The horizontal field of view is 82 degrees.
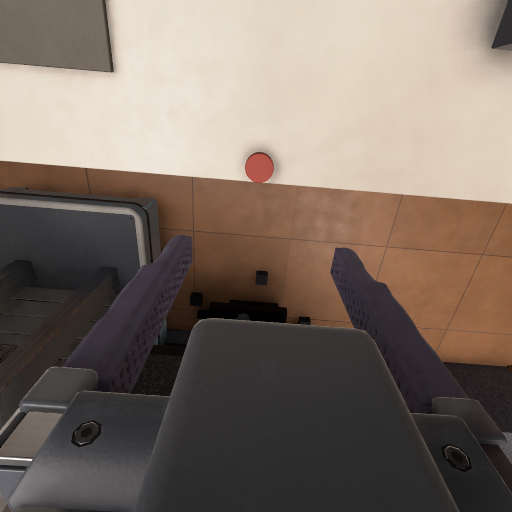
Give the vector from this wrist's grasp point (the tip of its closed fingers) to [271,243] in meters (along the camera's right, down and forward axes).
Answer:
(0.060, -0.051, 1.041)

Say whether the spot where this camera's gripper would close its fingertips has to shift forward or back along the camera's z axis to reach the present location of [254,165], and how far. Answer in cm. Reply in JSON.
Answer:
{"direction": "forward", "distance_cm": 17.2}

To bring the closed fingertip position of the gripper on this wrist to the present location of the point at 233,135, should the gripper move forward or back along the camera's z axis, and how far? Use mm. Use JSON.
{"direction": "forward", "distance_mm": 173}

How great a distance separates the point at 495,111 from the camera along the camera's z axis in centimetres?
32.3

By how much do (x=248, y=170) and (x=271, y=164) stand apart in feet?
0.091

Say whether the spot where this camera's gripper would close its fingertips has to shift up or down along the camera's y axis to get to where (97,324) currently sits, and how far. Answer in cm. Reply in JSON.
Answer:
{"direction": "down", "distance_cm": 2.3}

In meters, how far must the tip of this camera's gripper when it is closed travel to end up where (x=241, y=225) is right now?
1.018

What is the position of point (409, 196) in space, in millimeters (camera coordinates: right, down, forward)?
(584, -226, 1108)

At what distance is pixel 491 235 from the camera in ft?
3.836

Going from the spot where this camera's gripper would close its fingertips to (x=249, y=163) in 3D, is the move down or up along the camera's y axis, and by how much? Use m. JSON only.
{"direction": "up", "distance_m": 0.107}

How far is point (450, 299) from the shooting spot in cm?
130.9

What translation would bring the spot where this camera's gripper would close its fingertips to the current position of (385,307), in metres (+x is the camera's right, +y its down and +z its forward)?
(0.046, 0.021, -0.056)

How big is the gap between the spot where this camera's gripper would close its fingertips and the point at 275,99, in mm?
233

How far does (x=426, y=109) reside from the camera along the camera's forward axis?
32.4cm

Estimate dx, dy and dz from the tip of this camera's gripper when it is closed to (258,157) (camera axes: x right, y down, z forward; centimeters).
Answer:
(-0.1, -11.3, 16.8)

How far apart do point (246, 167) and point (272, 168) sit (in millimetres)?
31

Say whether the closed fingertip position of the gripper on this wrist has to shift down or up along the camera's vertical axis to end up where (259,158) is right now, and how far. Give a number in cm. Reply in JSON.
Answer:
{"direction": "up", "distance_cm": 11.2}

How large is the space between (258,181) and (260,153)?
32 millimetres

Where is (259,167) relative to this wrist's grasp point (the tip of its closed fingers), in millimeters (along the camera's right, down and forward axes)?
(0, -103, 173)

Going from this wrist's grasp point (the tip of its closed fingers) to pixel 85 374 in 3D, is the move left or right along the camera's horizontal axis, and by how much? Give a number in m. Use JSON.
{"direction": "left", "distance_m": 0.046}
